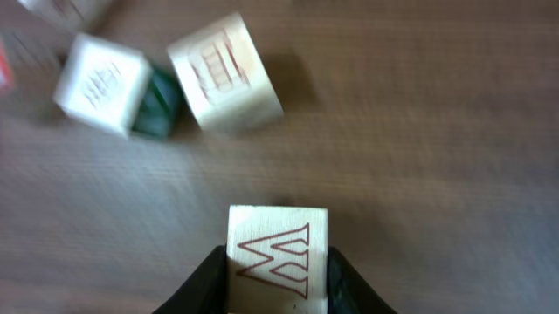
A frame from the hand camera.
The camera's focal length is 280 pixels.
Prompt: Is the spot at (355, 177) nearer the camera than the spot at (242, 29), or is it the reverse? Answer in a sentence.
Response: The spot at (355, 177) and the spot at (242, 29) differ in depth, and the closer of them is the spot at (242, 29).

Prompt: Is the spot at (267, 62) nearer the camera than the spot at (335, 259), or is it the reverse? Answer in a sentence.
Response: The spot at (267, 62) and the spot at (335, 259) differ in depth, and the closer of them is the spot at (335, 259).

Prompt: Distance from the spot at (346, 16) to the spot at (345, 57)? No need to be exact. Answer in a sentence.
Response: The spot at (345, 57) and the spot at (346, 16) sit about 2 cm from each other.

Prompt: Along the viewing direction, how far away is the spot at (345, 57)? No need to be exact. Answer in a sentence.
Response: The z-distance from the camera to the spot at (345, 57) is 13 cm.

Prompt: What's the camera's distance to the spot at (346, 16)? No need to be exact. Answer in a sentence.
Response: In camera coordinates, the spot at (346, 16) has a depth of 13 cm.

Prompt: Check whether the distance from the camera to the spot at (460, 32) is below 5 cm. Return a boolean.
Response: false

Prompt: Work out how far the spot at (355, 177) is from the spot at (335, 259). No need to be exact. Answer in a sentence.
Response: From the spot at (355, 177) to the spot at (335, 259) it is 5 cm.

